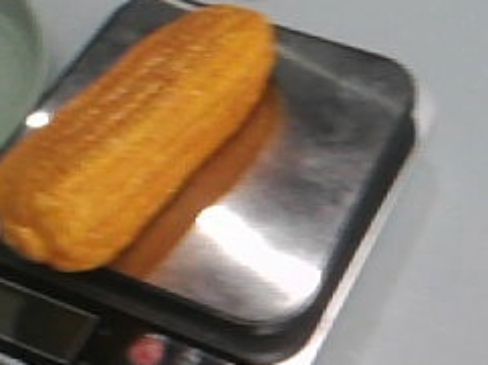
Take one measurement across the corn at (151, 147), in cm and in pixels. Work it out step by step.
Real size ≈ 4.5 cm
Opposite edges: (91, 87), (184, 180)
Size in the image = √((184 − 91)² + (180 − 87)²) = 132 px
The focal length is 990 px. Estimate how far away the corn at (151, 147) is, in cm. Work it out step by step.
Depth = focal length × real size / size in the image = 990 × 4.5 / 132 = 33.8 cm
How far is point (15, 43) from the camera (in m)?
0.452
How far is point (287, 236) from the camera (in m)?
0.352
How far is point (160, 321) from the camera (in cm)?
34.9
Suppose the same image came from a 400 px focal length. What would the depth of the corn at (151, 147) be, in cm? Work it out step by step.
Depth = focal length × real size / size in the image = 400 × 4.5 / 132 = 13.6 cm
